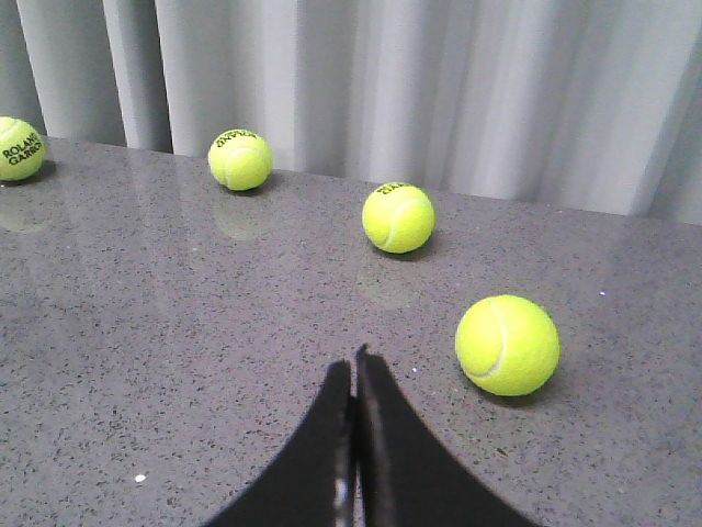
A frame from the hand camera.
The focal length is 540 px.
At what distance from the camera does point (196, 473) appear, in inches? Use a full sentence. In this image, the depth of point (196, 473) is roughly 12.2 in.
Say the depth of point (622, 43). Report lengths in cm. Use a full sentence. The camera sees point (622, 43) at a depth of 55.0 cm.
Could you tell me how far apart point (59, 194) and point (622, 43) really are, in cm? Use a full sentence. The straight-line distance between point (59, 194) and point (622, 43) is 60.4 cm.
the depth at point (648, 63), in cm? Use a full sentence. The distance between the lens and point (648, 63) is 54.3 cm.
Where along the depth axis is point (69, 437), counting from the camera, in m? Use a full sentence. Looking through the camera, point (69, 437) is about 0.326 m away.
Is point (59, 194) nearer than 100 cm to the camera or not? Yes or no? yes
